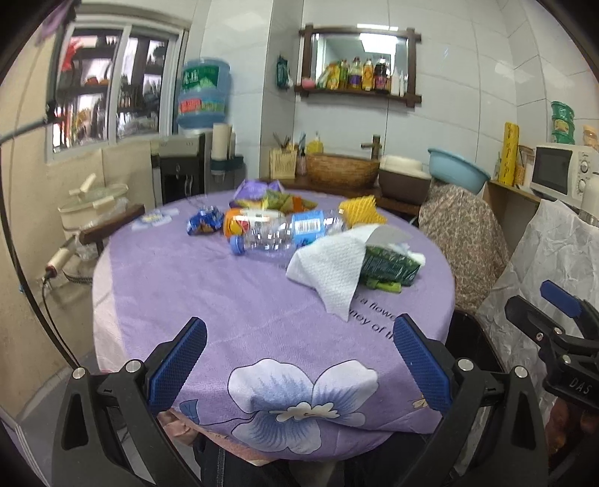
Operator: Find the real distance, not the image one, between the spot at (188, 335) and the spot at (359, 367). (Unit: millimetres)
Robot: 169 mm
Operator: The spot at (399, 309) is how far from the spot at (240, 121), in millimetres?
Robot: 1171 mm
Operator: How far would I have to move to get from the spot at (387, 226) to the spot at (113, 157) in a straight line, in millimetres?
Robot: 1153 mm
